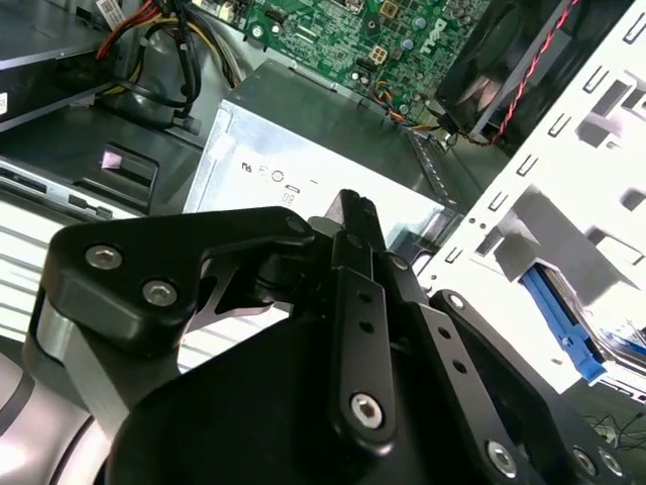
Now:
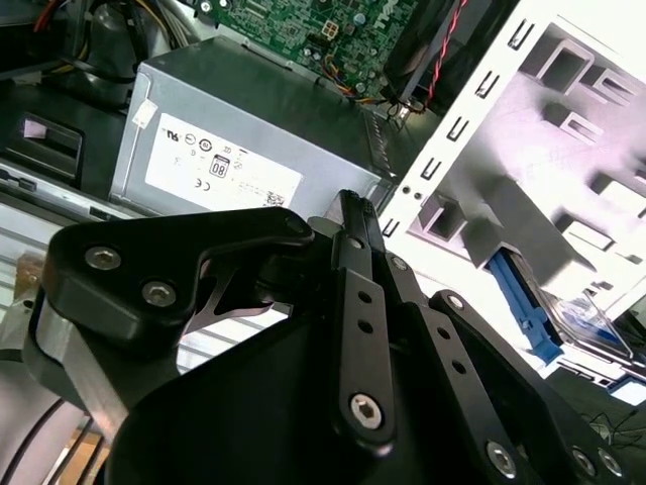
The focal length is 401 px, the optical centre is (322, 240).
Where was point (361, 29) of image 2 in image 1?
[408, 54]
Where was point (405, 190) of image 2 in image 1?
[471, 221]
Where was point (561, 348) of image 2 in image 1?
[603, 365]
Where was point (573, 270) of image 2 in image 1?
[620, 291]
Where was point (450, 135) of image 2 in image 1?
[519, 171]
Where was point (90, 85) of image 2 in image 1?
[137, 105]
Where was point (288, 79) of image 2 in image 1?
[333, 101]
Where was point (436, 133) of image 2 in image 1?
[506, 169]
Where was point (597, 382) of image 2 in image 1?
[635, 397]
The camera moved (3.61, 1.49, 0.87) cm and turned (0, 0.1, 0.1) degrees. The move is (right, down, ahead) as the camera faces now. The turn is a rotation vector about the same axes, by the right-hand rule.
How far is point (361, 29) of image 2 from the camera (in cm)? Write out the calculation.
Same point in image 1: (408, 54)
Lens distortion: small
With the camera's turn undone = (408, 54) rotated by (0, -0.1, -0.1) degrees = (407, 54)
Shift in x = 407 - 361 = 46 px
Pixels from centre = 407 - 322 = 85 px
Depth = (focal length * move right - pixels from centre * move ahead) / shift = (401 * 3.61 - 85 * 0.87) / 46 = (1447.61 - 73.95) / 46 = 1373.66 / 46 = 29.9 cm
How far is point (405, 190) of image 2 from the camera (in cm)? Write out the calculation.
Same point in image 1: (471, 221)
Lens distortion: small
With the camera's turn undone = (471, 221) rotated by (0, -0.1, -0.1) degrees = (470, 221)
Shift in x = 470 - 405 = 65 px
Pixels from centre = 470 - 322 = 148 px
Depth = (focal length * move right - pixels from centre * move ahead) / shift = (401 * 3.61 - 148 * 0.87) / 65 = (1447.61 - 128.76) / 65 = 1318.85 / 65 = 20.3 cm
